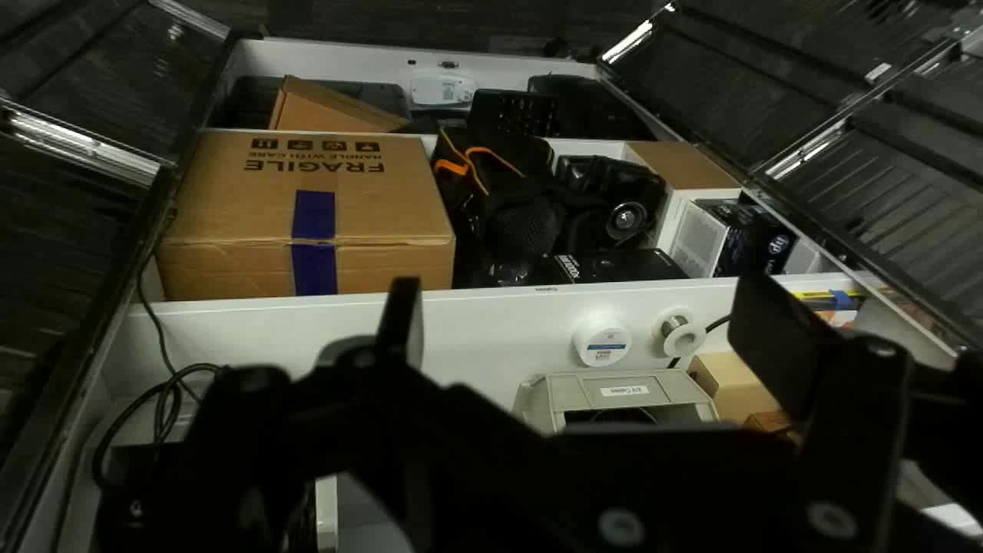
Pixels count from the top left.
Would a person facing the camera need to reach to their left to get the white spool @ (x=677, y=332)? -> yes
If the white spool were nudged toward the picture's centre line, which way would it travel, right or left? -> left
